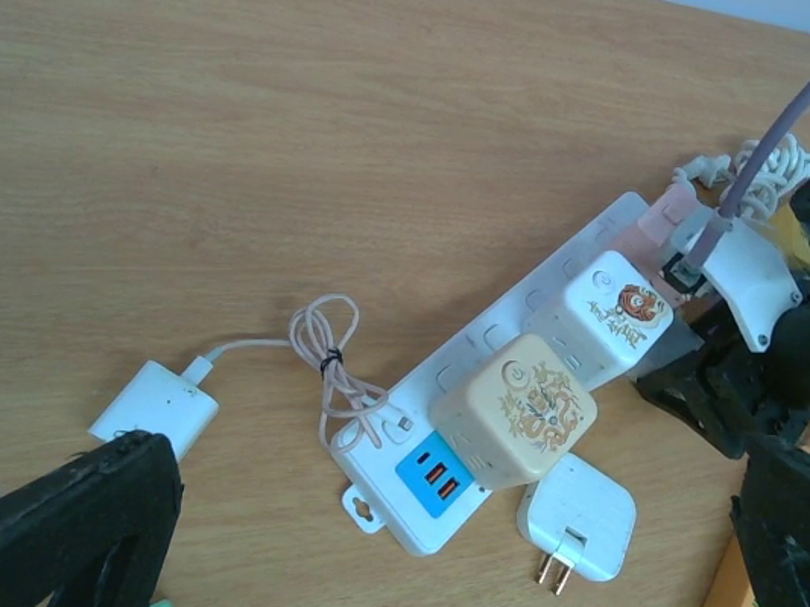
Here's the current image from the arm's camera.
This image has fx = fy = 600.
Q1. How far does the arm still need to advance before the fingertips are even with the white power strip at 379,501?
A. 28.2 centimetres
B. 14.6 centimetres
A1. B

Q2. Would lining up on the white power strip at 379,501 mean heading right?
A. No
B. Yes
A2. A

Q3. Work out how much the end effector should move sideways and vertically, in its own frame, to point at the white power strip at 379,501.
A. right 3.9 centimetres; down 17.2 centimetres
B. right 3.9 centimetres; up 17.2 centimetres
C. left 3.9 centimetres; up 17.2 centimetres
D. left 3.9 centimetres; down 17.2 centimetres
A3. D

